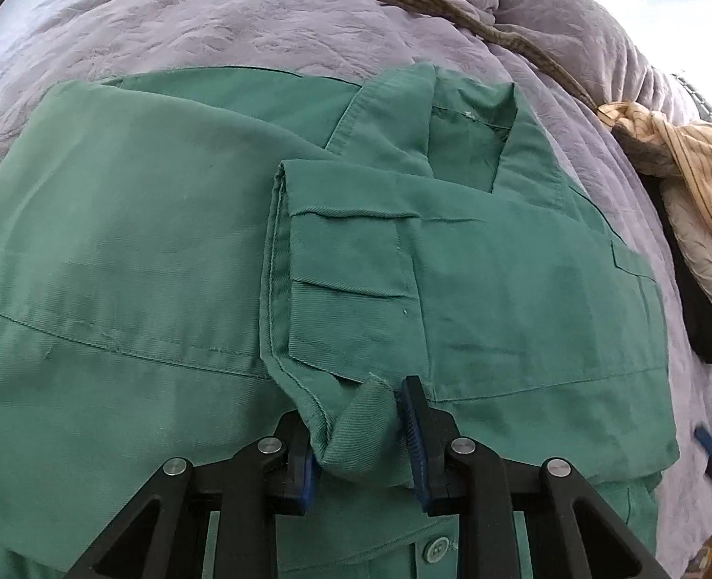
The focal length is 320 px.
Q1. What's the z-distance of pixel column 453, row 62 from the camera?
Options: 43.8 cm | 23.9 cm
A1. 23.9 cm

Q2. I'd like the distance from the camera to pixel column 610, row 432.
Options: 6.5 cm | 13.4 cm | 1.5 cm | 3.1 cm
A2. 13.4 cm

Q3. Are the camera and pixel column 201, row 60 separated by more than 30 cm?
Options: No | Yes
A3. No

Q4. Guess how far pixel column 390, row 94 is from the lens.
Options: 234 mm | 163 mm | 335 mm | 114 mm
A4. 163 mm

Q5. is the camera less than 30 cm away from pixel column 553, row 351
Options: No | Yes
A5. Yes

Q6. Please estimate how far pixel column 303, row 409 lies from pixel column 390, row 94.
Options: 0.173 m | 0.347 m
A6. 0.173 m

